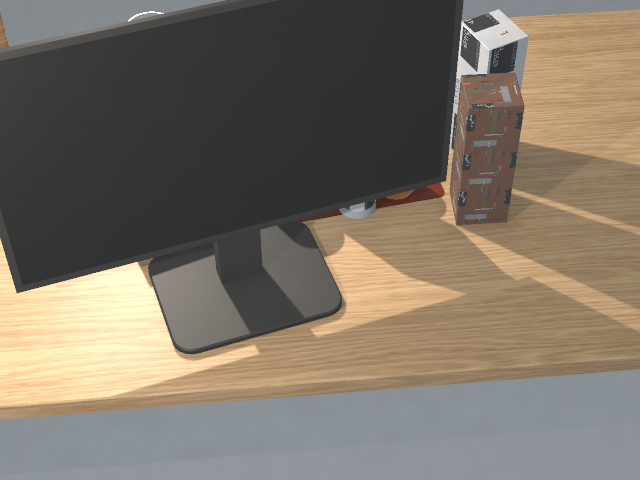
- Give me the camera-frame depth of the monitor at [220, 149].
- roughly 1.33m
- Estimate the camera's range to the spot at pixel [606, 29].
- roughly 1.88m
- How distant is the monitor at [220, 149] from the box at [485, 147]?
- roughly 0.36m
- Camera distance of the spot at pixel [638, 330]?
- roughly 1.46m
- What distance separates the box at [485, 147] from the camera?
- roughly 1.49m
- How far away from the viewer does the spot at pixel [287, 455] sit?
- roughly 2.30m
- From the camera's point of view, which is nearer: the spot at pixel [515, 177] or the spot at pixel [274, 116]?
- the spot at pixel [274, 116]
